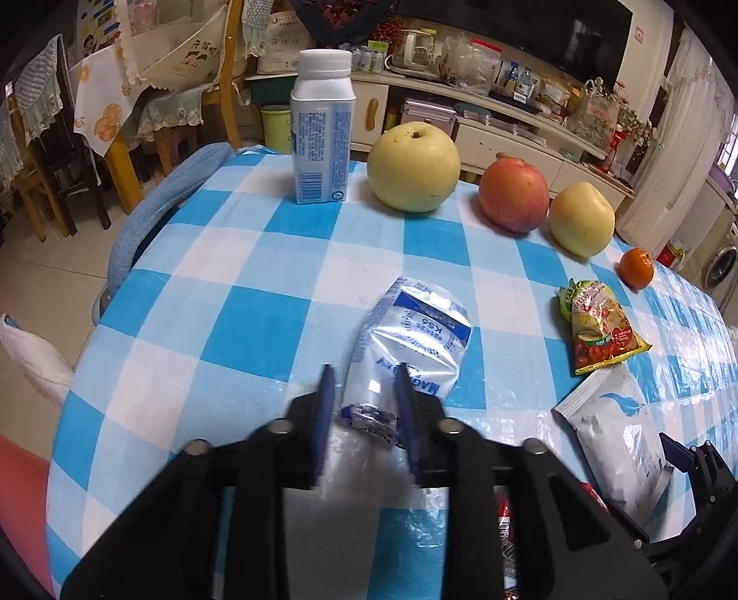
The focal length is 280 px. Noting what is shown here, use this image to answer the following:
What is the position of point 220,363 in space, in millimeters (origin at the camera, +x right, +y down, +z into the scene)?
(-82, 35, 144)

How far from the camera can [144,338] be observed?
5.66 inches

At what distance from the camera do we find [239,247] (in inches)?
7.85

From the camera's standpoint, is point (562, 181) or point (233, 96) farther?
point (562, 181)

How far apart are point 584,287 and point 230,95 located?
1283 millimetres

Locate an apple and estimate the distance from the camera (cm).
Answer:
(514,194), 21.4 cm

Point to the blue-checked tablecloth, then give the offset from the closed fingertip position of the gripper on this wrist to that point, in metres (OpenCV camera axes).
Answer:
(258,332), offset (-0.063, -0.016, 0.028)

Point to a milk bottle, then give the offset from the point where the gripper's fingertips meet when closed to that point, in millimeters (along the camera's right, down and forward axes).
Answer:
(323, 134), offset (-31, -162, 56)

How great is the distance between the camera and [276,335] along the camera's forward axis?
0.159m

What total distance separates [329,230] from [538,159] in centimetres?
130.8

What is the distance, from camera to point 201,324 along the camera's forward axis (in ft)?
0.514

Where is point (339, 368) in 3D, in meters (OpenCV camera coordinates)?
(-0.014, 0.036, 0.152)

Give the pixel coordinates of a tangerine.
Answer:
[636,267]

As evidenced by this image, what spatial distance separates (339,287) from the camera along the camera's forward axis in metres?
0.186

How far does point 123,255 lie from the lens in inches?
7.30

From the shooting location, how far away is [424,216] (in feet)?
0.810

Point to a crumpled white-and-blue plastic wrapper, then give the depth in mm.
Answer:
(410, 341), 137 mm

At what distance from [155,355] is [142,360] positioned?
11 millimetres

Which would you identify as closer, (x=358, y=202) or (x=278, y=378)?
(x=278, y=378)

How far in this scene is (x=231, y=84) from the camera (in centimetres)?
80.7

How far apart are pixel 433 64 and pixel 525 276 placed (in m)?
1.196

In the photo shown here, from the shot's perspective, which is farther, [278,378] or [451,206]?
[451,206]
